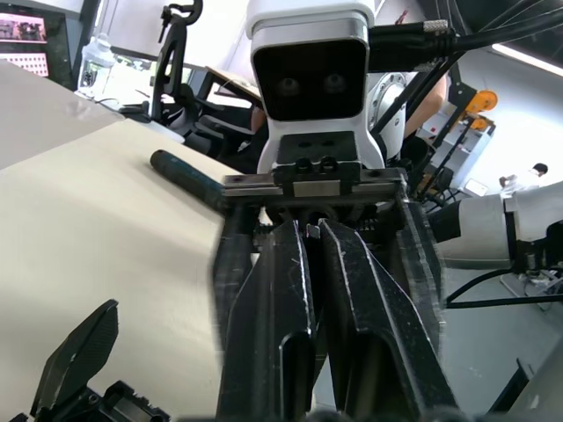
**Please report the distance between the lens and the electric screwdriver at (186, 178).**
535 millimetres

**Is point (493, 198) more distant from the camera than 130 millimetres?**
Yes

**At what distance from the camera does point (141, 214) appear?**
434 millimetres

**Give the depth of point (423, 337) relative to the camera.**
60 millimetres

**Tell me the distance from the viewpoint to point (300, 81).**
124 millimetres

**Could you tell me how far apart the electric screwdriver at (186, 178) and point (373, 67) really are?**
441 millimetres

